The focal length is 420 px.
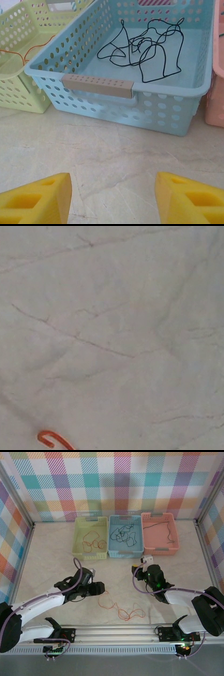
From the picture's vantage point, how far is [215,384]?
21.7 cm

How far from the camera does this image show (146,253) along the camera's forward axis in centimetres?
19.8

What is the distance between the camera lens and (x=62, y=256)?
0.566ft

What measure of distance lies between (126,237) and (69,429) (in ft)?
0.285

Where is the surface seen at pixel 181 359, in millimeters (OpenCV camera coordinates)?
(32, 11, 205)

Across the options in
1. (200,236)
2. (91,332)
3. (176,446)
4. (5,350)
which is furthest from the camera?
(200,236)

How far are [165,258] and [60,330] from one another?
2.62 inches

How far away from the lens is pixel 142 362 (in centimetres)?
19.1

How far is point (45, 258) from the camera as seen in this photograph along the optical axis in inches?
6.60

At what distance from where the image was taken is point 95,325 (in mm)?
179

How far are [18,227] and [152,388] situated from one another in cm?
8.9

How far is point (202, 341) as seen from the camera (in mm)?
215

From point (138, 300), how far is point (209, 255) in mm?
52

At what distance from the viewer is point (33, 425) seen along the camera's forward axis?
15.7 cm

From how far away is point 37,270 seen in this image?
0.542 feet

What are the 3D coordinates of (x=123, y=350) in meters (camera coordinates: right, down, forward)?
(0.005, 0.006, 0.186)

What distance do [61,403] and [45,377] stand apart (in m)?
0.012

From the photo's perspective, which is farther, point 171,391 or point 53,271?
point 171,391

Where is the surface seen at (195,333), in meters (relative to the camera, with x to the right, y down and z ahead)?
(0.040, -0.001, 0.212)

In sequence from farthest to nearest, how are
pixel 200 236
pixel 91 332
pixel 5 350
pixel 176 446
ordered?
pixel 200 236, pixel 176 446, pixel 91 332, pixel 5 350

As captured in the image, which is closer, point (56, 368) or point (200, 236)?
point (56, 368)

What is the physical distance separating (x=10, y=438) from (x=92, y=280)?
0.074 metres

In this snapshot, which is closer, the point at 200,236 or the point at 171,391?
the point at 171,391
